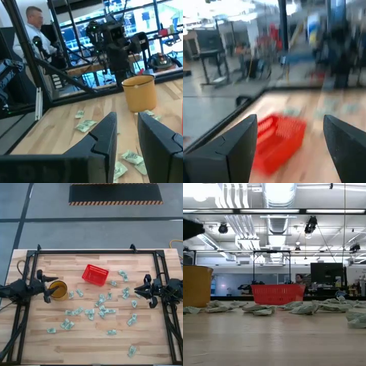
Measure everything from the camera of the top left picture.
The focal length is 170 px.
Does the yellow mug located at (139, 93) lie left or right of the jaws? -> right
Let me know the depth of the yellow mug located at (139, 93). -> ~52.4 cm
